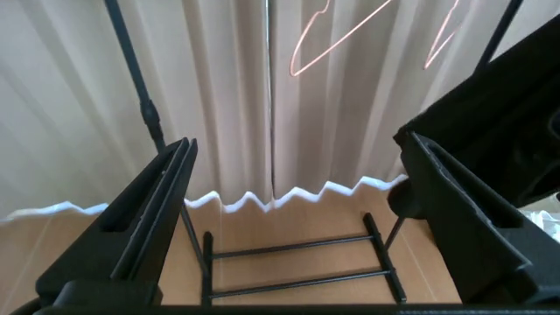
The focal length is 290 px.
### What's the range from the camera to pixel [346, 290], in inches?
44.2 in

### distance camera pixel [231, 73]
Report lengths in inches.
37.0 in

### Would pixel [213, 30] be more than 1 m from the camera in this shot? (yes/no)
no

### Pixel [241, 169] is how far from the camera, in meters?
1.276 m

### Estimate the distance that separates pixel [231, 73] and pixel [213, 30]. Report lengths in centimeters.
15.1 cm

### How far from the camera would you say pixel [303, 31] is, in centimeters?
89.0 cm

